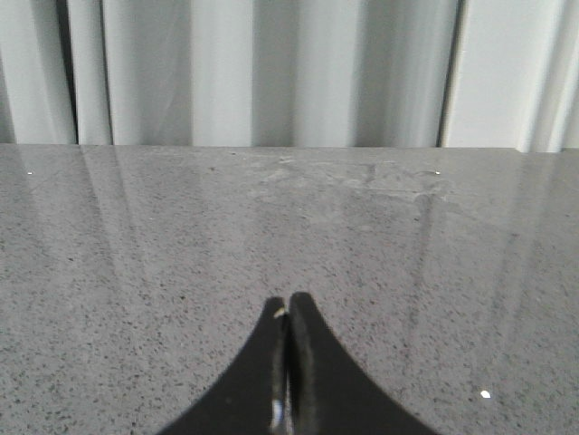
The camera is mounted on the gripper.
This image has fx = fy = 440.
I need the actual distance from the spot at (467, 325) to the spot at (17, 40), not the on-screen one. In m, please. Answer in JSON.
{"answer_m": 0.705}
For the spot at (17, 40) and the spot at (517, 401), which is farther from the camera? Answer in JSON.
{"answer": "spot at (17, 40)"}
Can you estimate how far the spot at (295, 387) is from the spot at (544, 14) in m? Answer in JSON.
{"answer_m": 0.707}
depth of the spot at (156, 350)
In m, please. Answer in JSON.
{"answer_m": 0.298}
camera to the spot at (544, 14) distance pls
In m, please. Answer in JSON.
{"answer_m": 0.622}
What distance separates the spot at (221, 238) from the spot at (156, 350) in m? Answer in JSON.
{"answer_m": 0.157}
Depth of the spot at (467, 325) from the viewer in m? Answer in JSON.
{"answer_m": 0.322}
